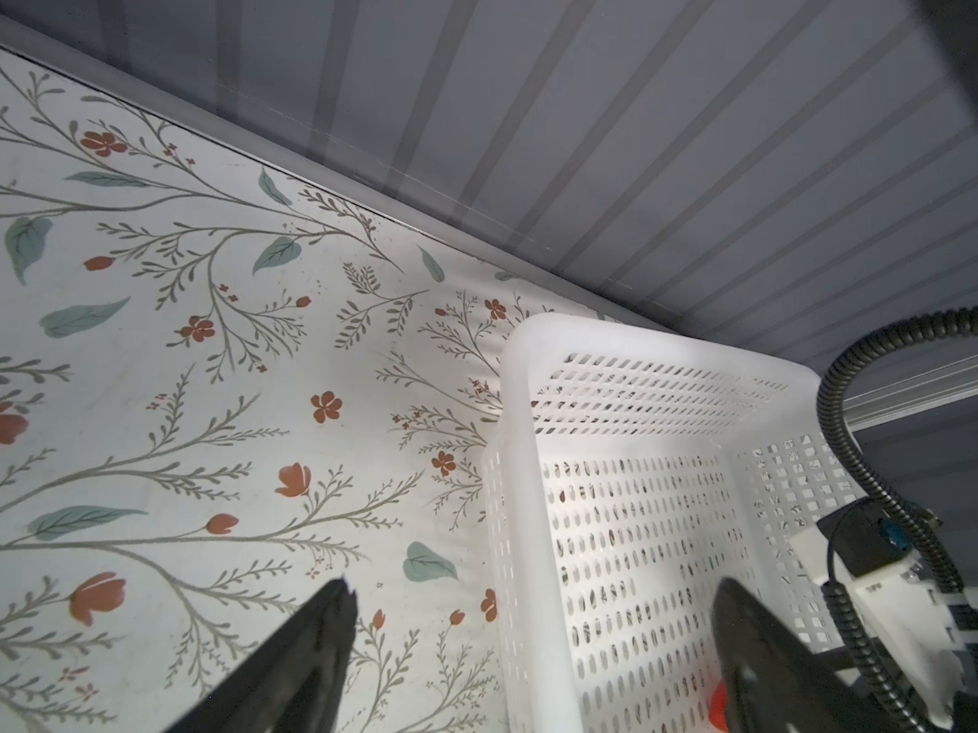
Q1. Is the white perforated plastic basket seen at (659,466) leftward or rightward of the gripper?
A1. right

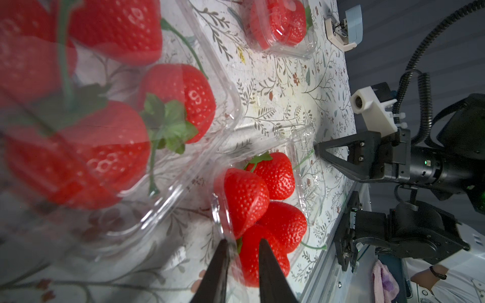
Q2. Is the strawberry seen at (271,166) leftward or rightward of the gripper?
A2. right

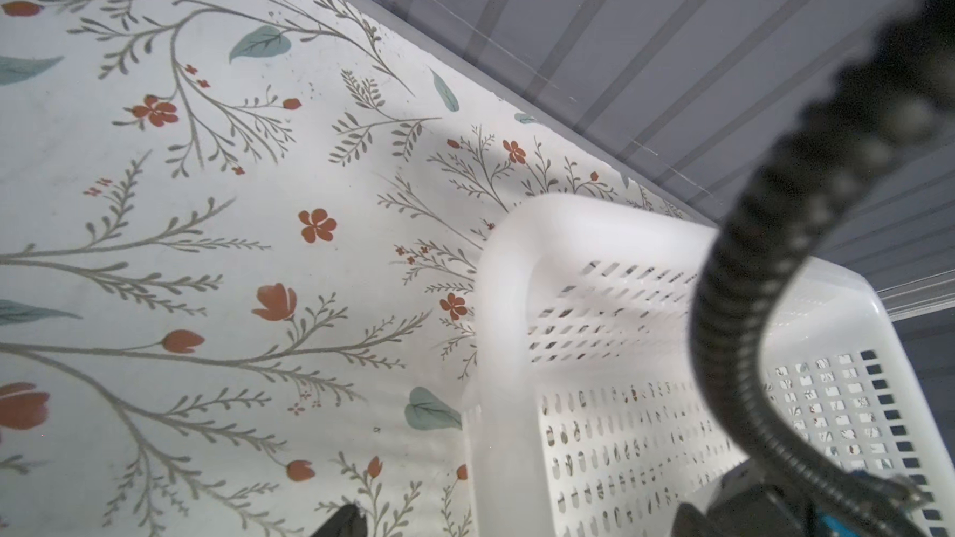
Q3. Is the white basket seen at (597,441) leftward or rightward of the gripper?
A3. right

